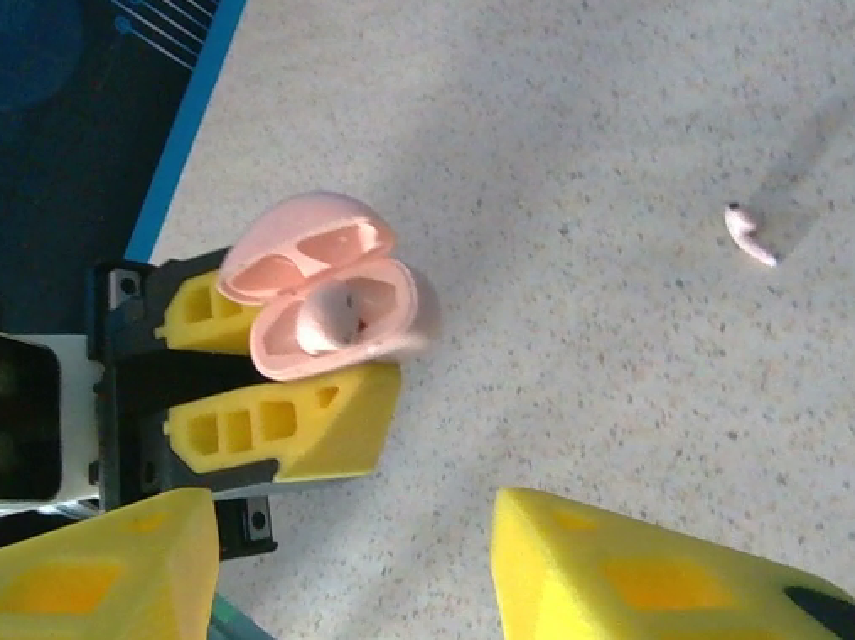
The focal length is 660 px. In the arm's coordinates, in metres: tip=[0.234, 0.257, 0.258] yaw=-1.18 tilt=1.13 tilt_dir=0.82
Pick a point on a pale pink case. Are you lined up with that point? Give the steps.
Pale pink case: at (319, 236)
Spot straight below the gripper: (775, 595)
Error right in the image ≈ -0.027 m
Error up in the image ≈ 0.068 m
Image right, in the arm's axes = (cos(yaw), sin(yaw)) = (cos(-1.18), sin(-1.18)) = (0.381, -0.925)
Image up, in the arm's axes = (-sin(yaw), cos(yaw)) = (0.925, 0.381)
Move = error right × image right + error up × image up = -0.027 × (0.381, -0.925) + 0.068 × (0.925, 0.381) = (0.053, 0.051) m
Target = tip + move = (0.234, 0.257) + (0.053, 0.051) = (0.287, 0.308) m
Length of the move = √(0.053² + 0.051²) = 0.074 m
Lined up (within 0.02 m)? 0.074 ≥ 0.02, so no
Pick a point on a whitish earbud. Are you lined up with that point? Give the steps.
Whitish earbud: at (328, 320)
Spot straight below the gripper: (775, 595)
Error right in the image ≈ -0.027 m
Error up in the image ≈ 0.048 m
Image right, in the arm's axes = (cos(yaw), sin(yaw)) = (cos(-1.18), sin(-1.18)) = (0.381, -0.925)
Image up, in the arm's axes = (-sin(yaw), cos(yaw)) = (0.925, 0.381)
Move = error right × image right + error up × image up = -0.027 × (0.381, -0.925) + 0.048 × (0.925, 0.381) = (0.034, 0.043) m
Target = tip + move = (0.234, 0.257) + (0.034, 0.043) = (0.268, 0.300) m
Length of the move = √(0.034² + 0.043²) = 0.055 m
Lined up (within 0.02 m)? 0.055 ≥ 0.02, so no
